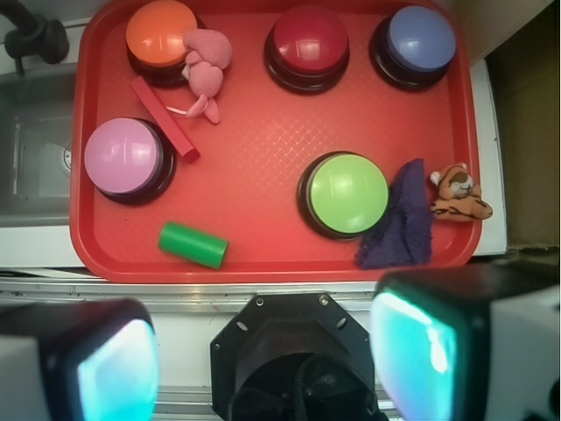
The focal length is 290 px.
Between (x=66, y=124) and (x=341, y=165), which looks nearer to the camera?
(x=341, y=165)

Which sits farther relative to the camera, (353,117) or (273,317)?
(353,117)

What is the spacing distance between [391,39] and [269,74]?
0.126 meters

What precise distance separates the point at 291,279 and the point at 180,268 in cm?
10.7

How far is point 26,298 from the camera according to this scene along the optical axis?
0.278m

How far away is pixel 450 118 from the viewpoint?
0.979 feet

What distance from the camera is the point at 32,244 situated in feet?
0.922

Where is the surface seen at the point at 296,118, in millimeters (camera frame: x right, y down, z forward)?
(31, -98, 294)

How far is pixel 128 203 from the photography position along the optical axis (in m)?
0.275

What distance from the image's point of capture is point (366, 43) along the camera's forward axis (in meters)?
0.301

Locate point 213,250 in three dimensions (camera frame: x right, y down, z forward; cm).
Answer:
(-4.7, 3.2, 25.7)

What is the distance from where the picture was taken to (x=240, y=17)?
298mm

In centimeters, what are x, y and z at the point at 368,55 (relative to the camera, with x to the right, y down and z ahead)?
(10.9, -17.0, 30.0)

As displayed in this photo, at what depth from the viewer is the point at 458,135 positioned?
0.963ft

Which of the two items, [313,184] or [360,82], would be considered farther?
[360,82]

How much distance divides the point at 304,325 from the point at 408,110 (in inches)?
9.47

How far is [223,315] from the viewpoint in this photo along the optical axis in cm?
28.0

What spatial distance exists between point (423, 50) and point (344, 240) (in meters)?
0.205

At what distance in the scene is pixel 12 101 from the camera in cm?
29.4

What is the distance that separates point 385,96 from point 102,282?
345 mm

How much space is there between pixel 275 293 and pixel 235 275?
42 mm
